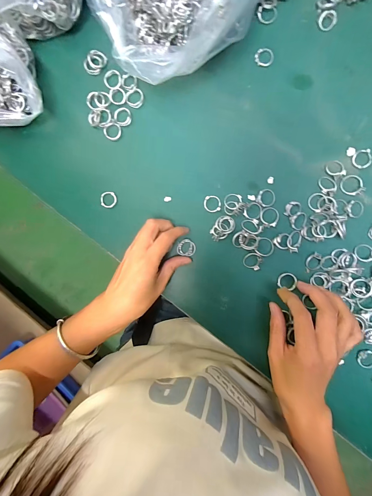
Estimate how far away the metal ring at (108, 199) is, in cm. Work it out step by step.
Edges: (108, 191), (108, 208)
Physical span: about 2.3 cm
Apparent span = 208 - 191 = 17 px
Focal length: about 260 px
Distance from the camera = focal length * physical span / apparent span = 260 * 2.3 / 17 = 35.2 cm
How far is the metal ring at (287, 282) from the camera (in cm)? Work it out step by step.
Edges: (276, 282), (297, 282)
Physical span: about 2.5 cm
Apparent span = 297 - 276 = 21 px
Distance from the camera = focal length * physical span / apparent span = 260 * 2.5 / 21 = 31.0 cm
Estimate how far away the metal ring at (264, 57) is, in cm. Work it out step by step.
Edges: (253, 58), (274, 58)
Physical span: about 2.4 cm
Apparent span = 274 - 253 = 21 px
Distance from the camera = focal length * physical span / apparent span = 260 * 2.4 / 21 = 29.7 cm
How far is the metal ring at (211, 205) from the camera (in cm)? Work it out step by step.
Edges: (203, 204), (221, 204)
Physical span: about 2.3 cm
Apparent span = 221 - 203 = 18 px
Distance from the camera = focal length * physical span / apparent span = 260 * 2.3 / 18 = 33.2 cm
